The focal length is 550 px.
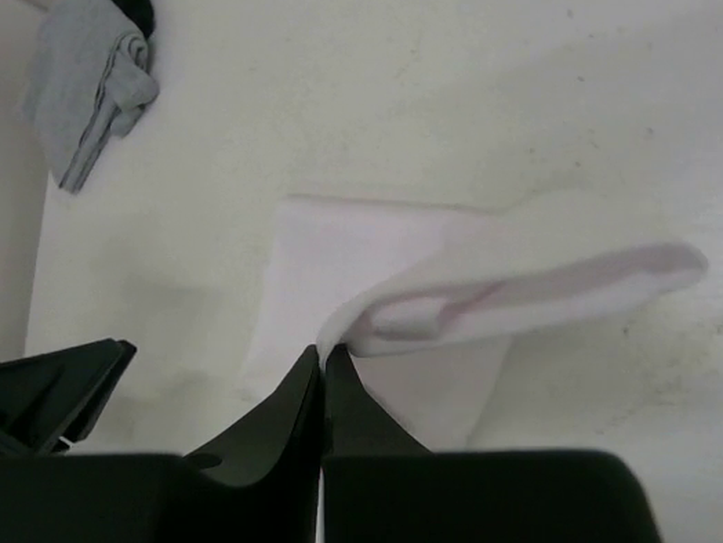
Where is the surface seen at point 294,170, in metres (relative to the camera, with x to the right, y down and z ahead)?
(-0.051, -0.077, 0.415)

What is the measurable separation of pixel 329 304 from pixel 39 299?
50.0cm

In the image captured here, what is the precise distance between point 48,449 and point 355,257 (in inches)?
8.88

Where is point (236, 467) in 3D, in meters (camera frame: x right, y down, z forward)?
(-0.016, 0.026, 0.070)

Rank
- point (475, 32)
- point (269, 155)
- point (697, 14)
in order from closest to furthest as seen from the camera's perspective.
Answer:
point (697, 14), point (475, 32), point (269, 155)

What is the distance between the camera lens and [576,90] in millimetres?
289

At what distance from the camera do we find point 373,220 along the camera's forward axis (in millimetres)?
359

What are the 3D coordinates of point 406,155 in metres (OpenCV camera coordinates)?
(0.028, -0.074, 0.351)

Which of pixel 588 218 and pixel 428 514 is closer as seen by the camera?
pixel 428 514

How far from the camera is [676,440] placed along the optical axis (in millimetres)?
236

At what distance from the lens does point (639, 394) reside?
0.812 feet

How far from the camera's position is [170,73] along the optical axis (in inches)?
21.96

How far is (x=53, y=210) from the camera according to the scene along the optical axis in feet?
2.273

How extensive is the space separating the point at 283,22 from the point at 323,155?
13.9cm

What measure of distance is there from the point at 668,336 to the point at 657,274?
0.028 m

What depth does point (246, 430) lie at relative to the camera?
0.287ft

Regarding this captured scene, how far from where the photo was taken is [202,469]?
68 mm

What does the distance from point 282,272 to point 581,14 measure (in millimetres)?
249

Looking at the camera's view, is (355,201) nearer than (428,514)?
No

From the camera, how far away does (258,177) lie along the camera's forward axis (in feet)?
1.444

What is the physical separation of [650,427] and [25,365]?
0.353 meters

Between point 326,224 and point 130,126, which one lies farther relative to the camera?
point 130,126

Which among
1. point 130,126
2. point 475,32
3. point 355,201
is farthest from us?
point 130,126
